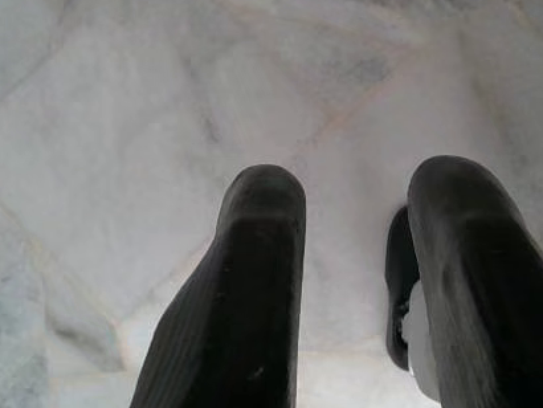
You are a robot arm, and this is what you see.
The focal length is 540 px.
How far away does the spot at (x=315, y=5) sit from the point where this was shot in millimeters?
around 640 mm
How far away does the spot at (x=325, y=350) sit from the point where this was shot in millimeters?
around 672 mm
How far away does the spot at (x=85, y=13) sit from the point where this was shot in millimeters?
around 688 mm
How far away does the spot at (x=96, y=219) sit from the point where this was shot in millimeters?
around 699 mm
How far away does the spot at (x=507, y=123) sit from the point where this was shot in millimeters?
around 618 mm
